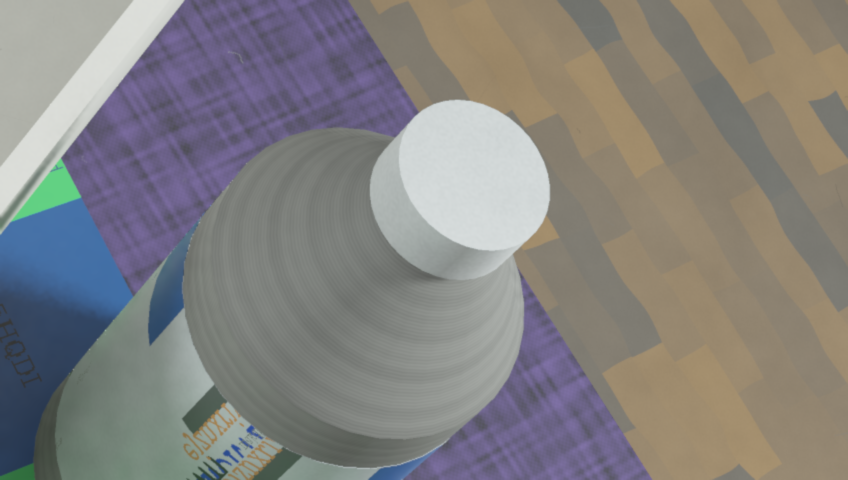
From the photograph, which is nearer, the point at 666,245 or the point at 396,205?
the point at 396,205

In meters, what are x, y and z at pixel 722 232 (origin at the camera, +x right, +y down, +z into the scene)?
(0.151, -0.004, 1.589)

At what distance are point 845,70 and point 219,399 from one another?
1111mm

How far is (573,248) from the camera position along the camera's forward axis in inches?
60.83

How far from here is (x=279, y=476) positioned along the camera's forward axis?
60.7 cm

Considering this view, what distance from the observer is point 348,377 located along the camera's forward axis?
58.1 centimetres

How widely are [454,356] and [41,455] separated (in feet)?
0.412

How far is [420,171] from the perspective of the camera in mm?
560

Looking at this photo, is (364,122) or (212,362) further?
(364,122)

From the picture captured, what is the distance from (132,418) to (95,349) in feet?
0.107

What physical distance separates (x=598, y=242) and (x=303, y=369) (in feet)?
3.210

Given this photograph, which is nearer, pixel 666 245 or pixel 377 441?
pixel 377 441

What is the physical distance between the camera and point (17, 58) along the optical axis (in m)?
0.715

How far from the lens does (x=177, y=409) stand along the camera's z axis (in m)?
0.610

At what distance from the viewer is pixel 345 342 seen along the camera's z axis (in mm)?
578

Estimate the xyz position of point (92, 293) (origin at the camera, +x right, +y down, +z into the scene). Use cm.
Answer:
(-7.4, 1.2, 70.0)

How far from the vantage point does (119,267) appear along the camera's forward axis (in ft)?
2.318
